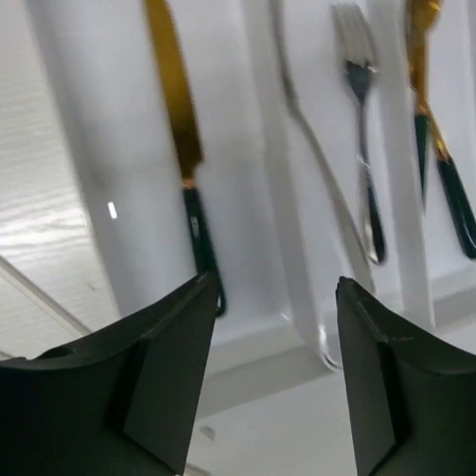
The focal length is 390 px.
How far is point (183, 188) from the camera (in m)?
0.227
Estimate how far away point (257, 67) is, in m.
0.226
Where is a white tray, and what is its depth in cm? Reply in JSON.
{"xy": [282, 261], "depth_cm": 25.5}
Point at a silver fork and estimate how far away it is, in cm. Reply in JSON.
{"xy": [357, 47], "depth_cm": 24.2}
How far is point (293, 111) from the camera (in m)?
0.237
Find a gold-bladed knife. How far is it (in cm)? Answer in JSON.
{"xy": [167, 52], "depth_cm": 21.1}
